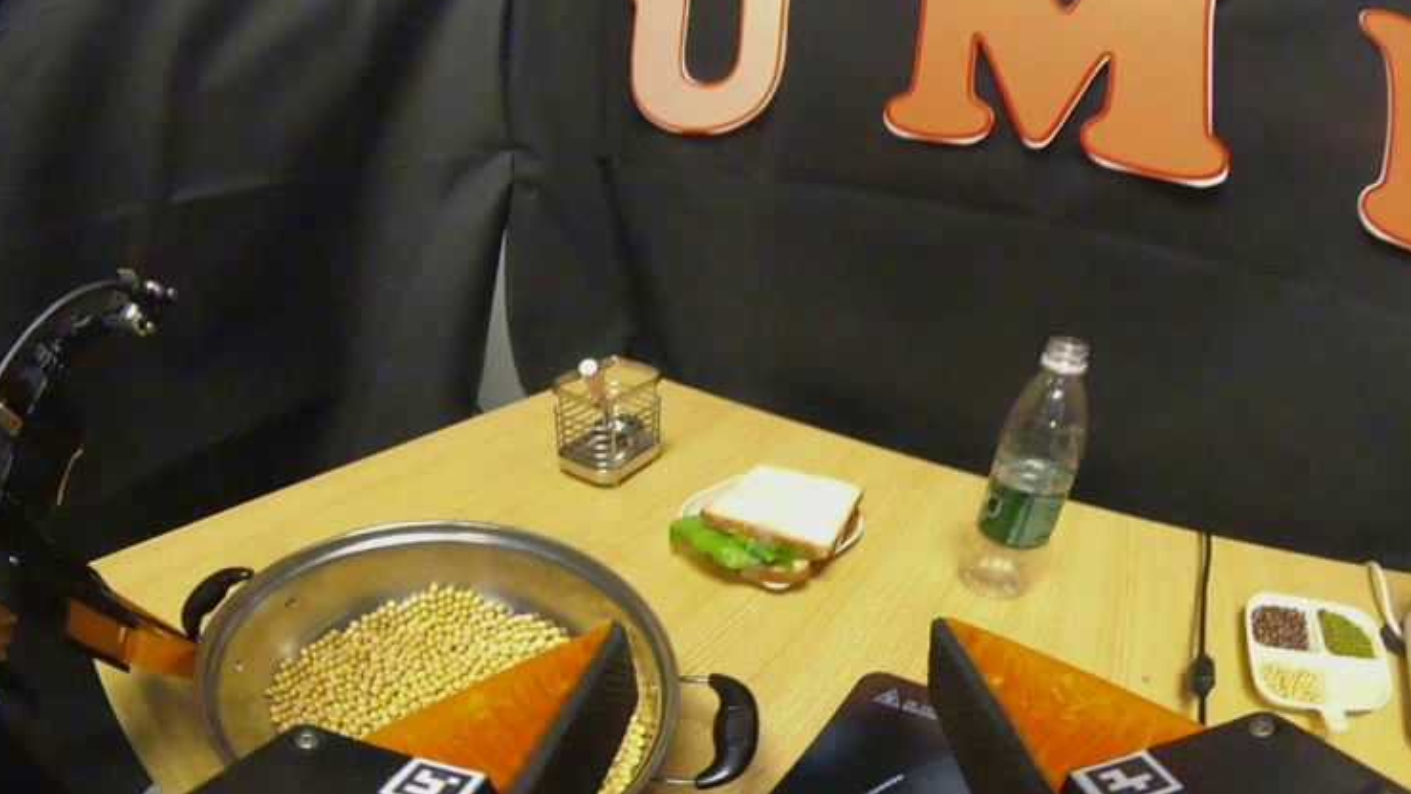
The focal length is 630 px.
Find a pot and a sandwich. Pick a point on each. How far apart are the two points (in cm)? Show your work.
Pot: pixel (362, 569), depth ~ 32.7 cm
Sandwich: pixel (769, 527), depth ~ 45.9 cm
Difference in the image plane ~ 26.0 cm
Depth difference = 45.9 - 32.7 = 13.2 cm
Straight-line distance = sqrt(difference in the image plane**2 + depth difference**2) = sqrt(26.0**2 + 13.2**2) = 29.2 cm
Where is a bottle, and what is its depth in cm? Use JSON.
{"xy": [1042, 441], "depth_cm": 37.0}
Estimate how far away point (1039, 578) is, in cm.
41.5
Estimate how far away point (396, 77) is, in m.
0.68
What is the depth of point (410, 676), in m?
0.29
